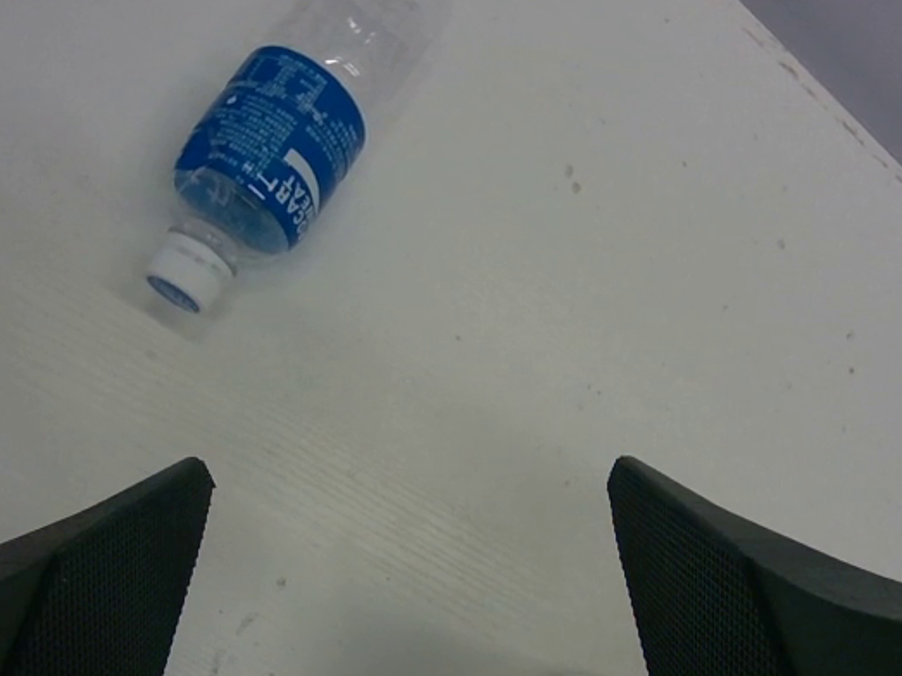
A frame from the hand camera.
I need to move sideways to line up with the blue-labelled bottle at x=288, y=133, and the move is 5.1 cm to the left.
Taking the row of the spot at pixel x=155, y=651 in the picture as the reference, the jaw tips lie above it.
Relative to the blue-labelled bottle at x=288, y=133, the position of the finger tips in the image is lower.
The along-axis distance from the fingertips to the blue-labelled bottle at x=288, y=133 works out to 18.3 cm.
